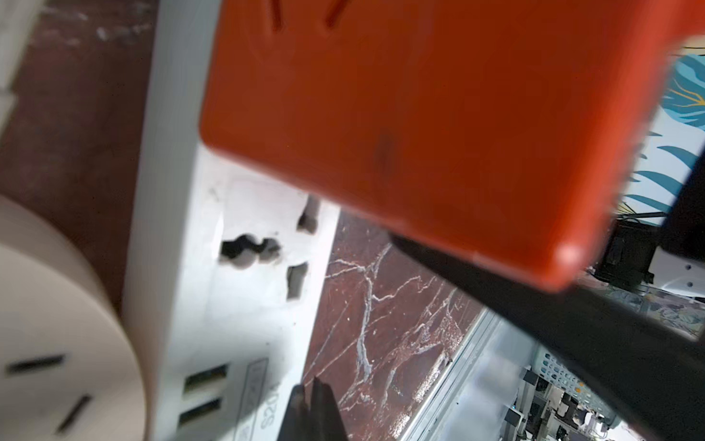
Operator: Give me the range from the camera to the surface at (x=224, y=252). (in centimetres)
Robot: Maybe 7.4 centimetres.
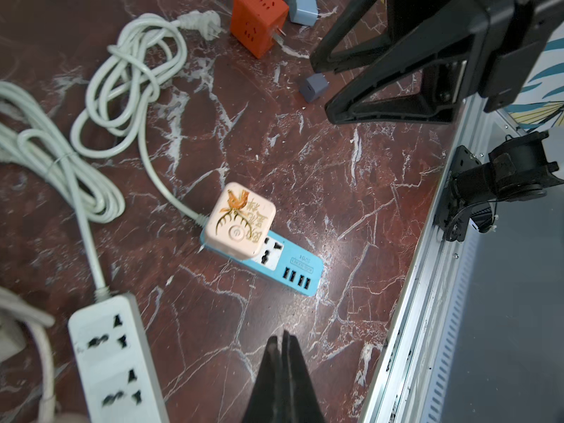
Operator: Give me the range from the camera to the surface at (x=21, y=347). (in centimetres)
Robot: Maybe 20.5 centimetres.
